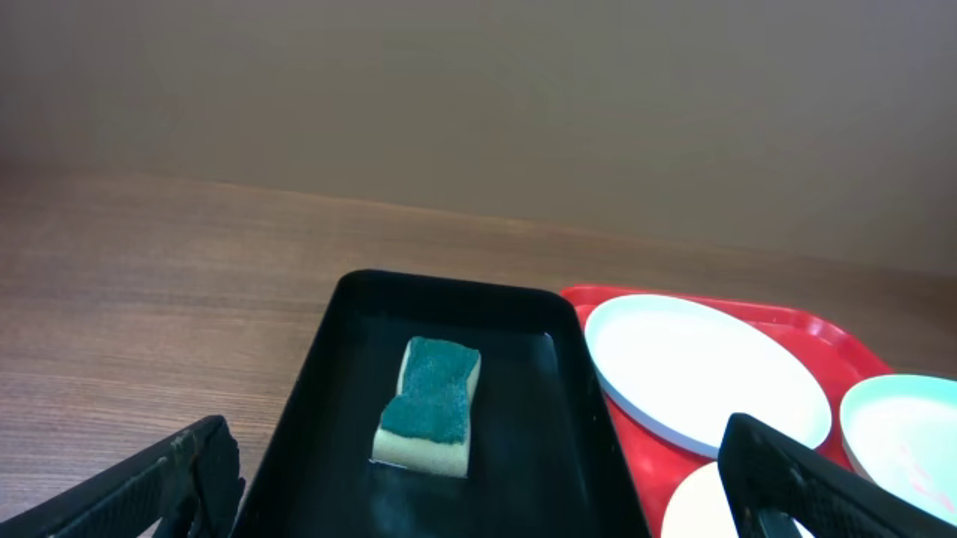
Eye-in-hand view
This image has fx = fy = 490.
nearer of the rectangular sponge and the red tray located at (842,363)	The rectangular sponge.
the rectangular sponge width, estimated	4.6 cm.
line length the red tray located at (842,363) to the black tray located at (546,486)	34.4 cm.
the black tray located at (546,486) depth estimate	28.5 cm.
